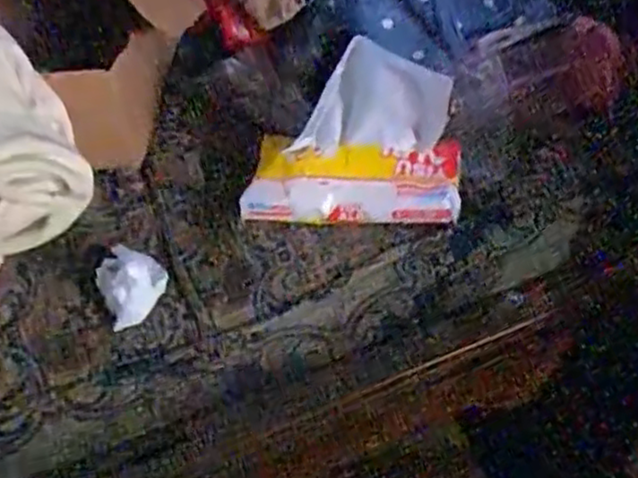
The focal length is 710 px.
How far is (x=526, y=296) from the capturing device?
568 millimetres

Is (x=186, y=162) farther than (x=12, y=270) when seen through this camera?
Yes

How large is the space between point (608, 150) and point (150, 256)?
39.2 cm

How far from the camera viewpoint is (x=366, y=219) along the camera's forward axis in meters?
0.572

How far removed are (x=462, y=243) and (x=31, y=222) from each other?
0.332 meters

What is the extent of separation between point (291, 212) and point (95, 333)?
175 millimetres

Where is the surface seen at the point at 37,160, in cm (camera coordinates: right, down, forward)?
(-19.4, -5.4, 50.5)

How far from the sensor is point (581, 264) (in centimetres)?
56.7

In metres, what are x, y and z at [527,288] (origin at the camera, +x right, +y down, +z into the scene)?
(0.171, 0.041, 0.570)

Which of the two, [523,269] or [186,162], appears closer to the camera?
[523,269]

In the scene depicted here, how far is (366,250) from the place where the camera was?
0.569m

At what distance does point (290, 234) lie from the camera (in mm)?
576

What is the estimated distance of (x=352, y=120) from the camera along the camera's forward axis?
1.935 feet

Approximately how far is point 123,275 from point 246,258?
0.312ft

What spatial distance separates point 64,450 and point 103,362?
0.066 m

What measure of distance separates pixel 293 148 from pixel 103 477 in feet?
0.939

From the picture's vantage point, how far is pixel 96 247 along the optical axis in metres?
0.578

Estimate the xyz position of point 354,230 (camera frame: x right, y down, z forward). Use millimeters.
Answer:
(29, -7, 573)

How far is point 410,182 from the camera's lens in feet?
1.868

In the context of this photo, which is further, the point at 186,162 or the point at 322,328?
the point at 186,162

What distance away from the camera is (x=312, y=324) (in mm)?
546
